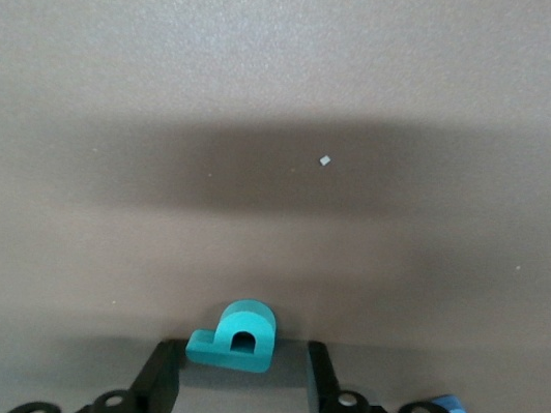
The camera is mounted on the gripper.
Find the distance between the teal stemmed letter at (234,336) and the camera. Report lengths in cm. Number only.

14.8

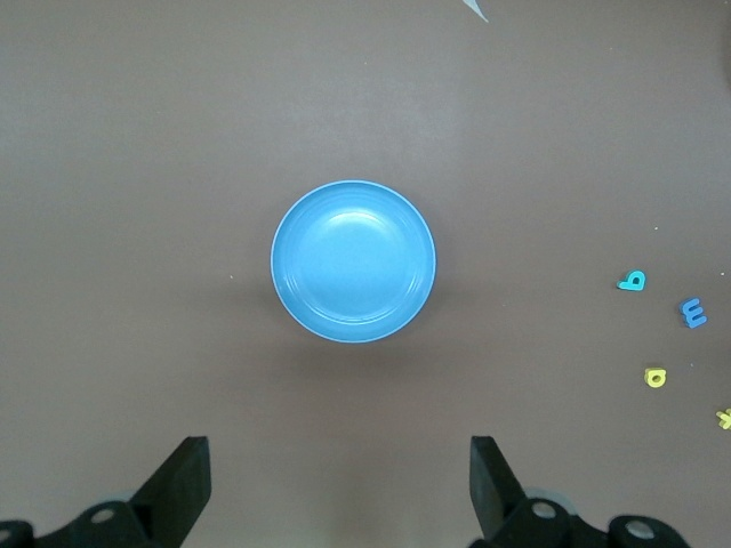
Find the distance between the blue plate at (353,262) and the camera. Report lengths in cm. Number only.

55.0

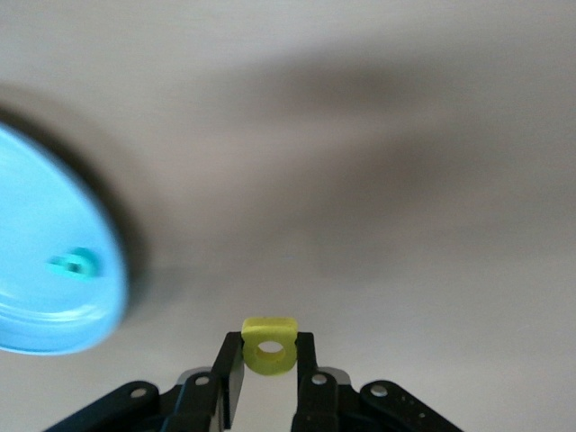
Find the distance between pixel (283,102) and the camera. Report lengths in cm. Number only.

18.7

